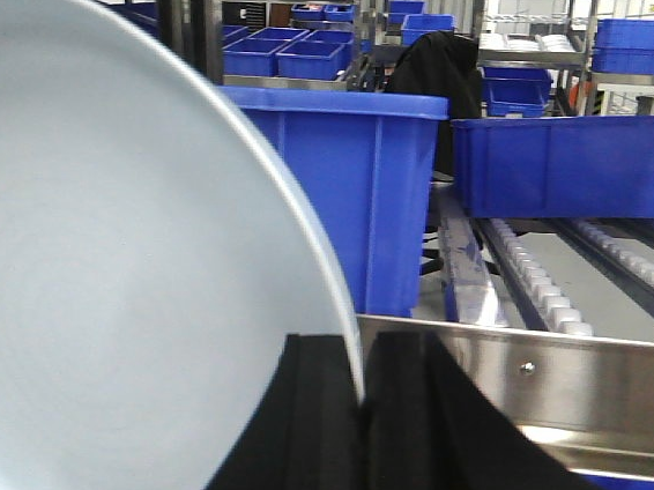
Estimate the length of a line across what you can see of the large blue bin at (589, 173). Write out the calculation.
True size ≈ 16.6 cm
Edge pixels: (589, 117), (589, 216)
Size in pixels = 216 − 117 = 99 px
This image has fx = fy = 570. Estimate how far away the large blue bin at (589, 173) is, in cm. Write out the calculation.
Distance from the camera = focal length × true size ÷ size in pixels = 570 × 16.6 ÷ 99 = 95.6 cm
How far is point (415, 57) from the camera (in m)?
2.125
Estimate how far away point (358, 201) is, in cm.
38.1
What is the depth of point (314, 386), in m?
0.096
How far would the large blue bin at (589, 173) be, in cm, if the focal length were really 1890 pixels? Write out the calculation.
Distance from the camera = focal length × true size ÷ size in pixels = 1890 × 16.6 ÷ 99 = 316.9 cm
